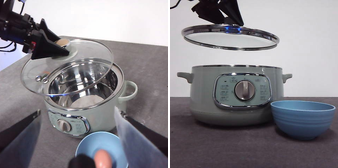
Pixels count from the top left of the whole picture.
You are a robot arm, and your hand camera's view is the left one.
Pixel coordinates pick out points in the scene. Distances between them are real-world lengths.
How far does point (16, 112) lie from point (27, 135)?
53.6 cm

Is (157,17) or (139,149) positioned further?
(157,17)

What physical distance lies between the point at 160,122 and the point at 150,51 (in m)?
0.41

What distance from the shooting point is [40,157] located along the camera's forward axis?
1.418ft

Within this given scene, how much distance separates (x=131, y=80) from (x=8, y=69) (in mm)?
647

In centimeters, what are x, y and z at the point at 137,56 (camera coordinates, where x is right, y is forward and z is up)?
(24.7, 74.0, 12.6)

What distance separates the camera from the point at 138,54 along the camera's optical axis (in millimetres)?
753

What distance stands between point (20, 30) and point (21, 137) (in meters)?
0.30

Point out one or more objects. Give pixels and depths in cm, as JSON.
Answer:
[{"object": "egg", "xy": [103, 158], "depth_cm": 36.6}]

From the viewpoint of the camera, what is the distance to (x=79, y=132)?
399 mm

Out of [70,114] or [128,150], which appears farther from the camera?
[70,114]

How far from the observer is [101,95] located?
54.7 cm

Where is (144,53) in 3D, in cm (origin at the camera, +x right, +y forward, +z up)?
(28.4, 75.5, 14.6)

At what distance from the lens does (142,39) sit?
2.687ft

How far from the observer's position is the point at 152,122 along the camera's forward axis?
462mm

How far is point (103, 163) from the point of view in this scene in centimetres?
35.9

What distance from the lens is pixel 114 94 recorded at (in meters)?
0.39

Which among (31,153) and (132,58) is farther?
(132,58)
